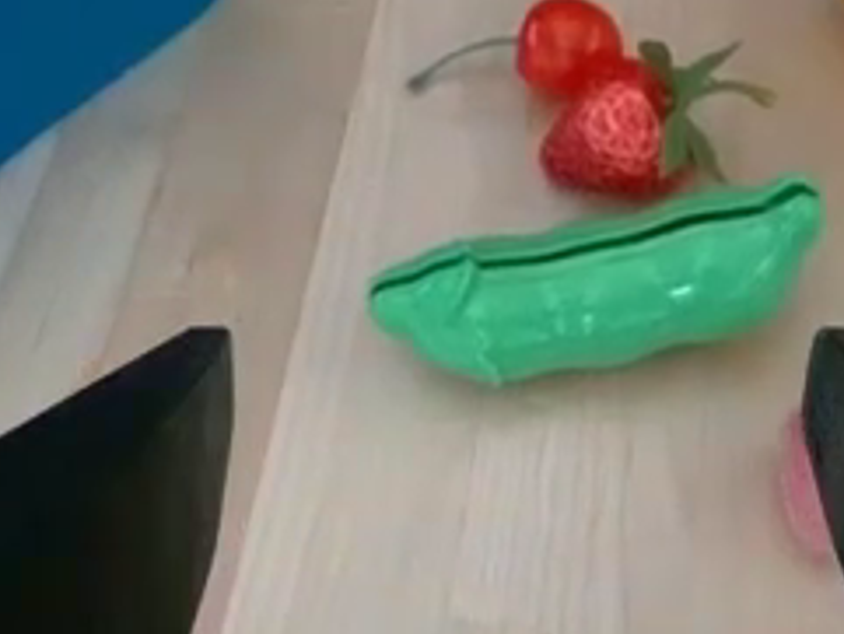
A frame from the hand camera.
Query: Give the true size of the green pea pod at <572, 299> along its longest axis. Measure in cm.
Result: 8.4 cm
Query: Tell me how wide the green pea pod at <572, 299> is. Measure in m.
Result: 0.030 m
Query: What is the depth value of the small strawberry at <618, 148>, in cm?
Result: 24.4 cm
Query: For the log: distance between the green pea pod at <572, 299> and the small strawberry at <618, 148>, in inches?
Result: 1.5 in
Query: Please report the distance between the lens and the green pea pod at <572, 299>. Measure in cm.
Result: 22.5 cm
